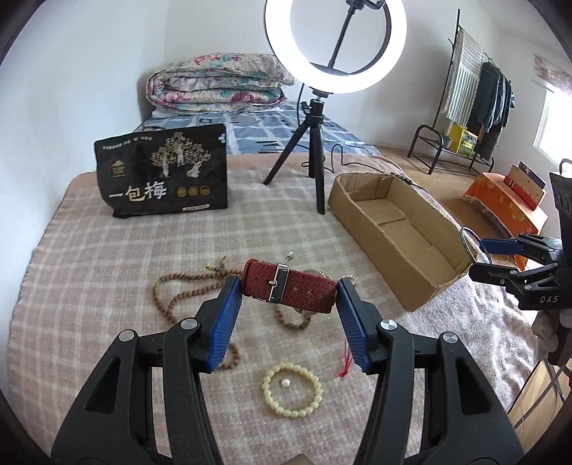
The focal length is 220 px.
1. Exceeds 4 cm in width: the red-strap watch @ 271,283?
No.
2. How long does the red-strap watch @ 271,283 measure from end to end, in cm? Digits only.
4.9
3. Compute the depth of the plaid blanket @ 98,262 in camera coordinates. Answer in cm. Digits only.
23.8
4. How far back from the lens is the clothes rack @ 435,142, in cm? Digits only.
161.1
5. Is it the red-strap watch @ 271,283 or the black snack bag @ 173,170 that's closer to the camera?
red-strap watch
